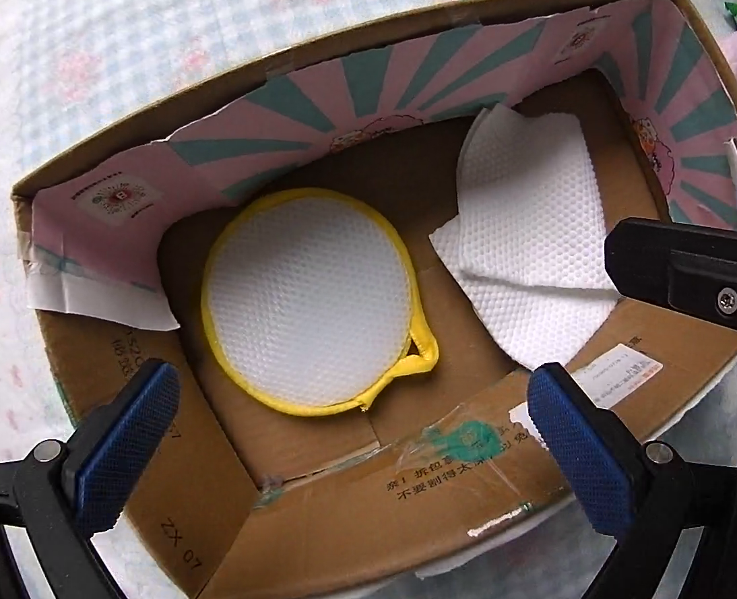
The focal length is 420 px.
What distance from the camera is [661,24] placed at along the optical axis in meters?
0.140

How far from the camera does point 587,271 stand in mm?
198

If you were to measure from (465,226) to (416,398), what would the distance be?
0.302ft

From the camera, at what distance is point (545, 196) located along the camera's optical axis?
0.200m

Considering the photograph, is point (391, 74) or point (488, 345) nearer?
point (391, 74)

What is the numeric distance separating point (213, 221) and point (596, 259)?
0.664 ft

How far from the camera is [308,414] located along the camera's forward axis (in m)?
0.196

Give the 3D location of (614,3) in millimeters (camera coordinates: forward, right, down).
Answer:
(125, 113, -127)

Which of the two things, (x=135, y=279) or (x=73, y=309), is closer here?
(x=73, y=309)

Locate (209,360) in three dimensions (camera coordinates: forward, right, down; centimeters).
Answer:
(20.3, -8.2, 3.3)

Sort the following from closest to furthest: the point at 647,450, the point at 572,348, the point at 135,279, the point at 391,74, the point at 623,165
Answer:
1. the point at 647,450
2. the point at 391,74
3. the point at 135,279
4. the point at 572,348
5. the point at 623,165

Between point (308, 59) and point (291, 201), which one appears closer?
point (308, 59)

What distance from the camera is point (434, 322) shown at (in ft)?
0.695

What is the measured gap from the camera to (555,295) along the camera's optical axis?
0.673 feet

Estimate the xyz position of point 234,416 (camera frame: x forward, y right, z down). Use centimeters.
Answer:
(20.6, -7.0, 6.3)

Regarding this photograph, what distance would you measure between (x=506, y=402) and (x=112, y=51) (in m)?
0.312

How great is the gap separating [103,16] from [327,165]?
0.208 meters

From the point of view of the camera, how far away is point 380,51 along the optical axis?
12.3cm

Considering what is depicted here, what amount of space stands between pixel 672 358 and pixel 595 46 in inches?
6.46

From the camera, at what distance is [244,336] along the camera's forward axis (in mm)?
192

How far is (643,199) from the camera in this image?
21.4cm

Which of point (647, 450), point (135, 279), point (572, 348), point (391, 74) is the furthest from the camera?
point (572, 348)

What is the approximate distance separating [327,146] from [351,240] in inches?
1.83
